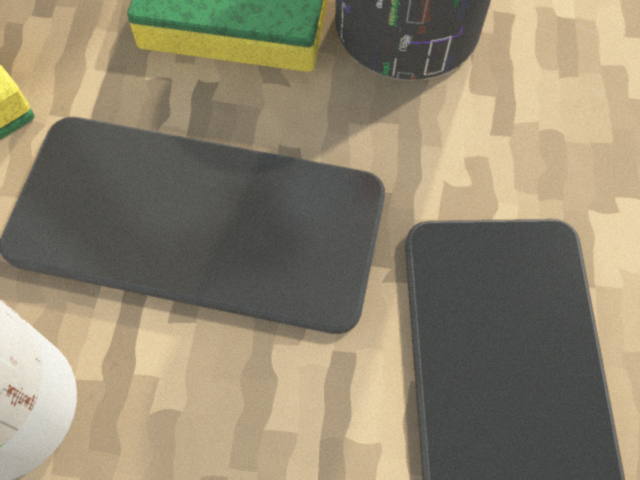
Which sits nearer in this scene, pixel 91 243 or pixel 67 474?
pixel 67 474

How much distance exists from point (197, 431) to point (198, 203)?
0.098 meters

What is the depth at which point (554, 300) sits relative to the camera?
299 mm

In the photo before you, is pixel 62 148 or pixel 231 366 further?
pixel 62 148

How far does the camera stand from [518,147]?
0.340m

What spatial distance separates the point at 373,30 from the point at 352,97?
36 mm

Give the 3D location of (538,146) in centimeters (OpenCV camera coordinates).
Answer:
(10.3, -4.4, 34.0)

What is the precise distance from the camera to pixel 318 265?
305mm

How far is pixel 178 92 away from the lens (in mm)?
352

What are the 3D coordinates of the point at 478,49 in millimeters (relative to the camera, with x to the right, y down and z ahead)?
(80, -96, 364)

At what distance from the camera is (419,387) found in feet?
0.934

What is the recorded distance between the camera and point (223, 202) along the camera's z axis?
318mm

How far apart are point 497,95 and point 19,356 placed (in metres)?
0.245

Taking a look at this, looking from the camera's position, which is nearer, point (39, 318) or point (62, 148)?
point (39, 318)

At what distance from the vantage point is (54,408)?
0.873ft

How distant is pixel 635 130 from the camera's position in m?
0.345

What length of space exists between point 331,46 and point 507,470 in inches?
8.54
